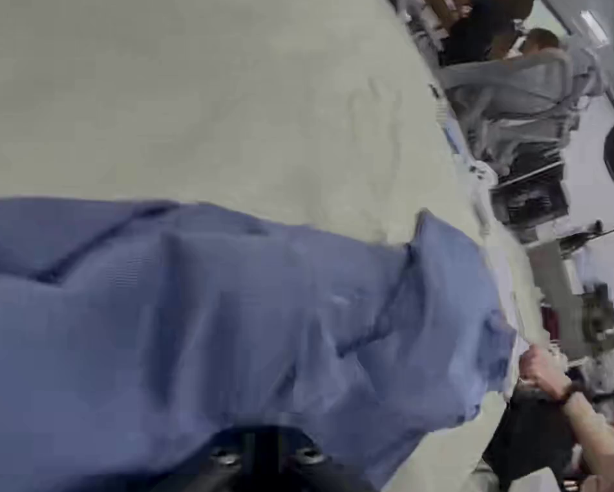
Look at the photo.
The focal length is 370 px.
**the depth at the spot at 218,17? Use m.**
around 0.181 metres

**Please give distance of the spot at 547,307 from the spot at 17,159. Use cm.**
around 359.1 centimetres

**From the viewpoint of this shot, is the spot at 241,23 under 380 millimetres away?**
yes

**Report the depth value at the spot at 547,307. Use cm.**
around 283.3 centimetres

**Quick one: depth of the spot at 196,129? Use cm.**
around 14.0 centimetres

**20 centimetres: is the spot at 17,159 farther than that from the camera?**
no

